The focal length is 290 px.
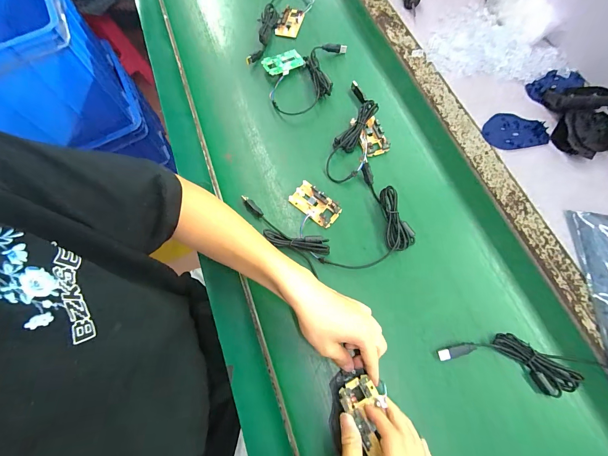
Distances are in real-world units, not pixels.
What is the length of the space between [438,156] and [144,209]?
1.494 ft

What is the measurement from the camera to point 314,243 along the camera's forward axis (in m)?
0.421

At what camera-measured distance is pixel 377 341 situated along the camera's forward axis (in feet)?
1.178

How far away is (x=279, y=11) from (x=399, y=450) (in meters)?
0.791

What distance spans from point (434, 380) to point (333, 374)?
0.436ft

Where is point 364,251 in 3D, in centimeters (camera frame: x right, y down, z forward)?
(9.2, 3.5, 43.6)

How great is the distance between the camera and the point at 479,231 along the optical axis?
0.443 meters

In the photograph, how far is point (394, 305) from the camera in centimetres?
41.4

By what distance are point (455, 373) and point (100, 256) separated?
1.446 ft

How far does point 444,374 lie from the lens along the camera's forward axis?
382 mm

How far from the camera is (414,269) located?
0.436 m

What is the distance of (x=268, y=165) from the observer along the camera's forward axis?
0.499m

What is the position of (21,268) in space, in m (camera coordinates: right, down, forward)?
(-0.196, 0.028, 0.201)

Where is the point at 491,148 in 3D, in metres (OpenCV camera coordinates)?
(0.325, -0.138, 0.500)

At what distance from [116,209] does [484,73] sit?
668mm

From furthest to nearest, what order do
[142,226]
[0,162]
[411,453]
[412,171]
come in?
1. [412,171]
2. [142,226]
3. [411,453]
4. [0,162]

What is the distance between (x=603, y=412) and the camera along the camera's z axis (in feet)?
1.186

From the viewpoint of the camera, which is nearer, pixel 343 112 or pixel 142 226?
pixel 142 226

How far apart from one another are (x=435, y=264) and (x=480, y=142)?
0.781 ft

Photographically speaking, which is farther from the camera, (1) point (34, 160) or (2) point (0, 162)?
(1) point (34, 160)

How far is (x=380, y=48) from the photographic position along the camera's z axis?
59.1 centimetres

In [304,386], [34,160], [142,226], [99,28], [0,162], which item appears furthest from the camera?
[99,28]

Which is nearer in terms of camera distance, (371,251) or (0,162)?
(0,162)
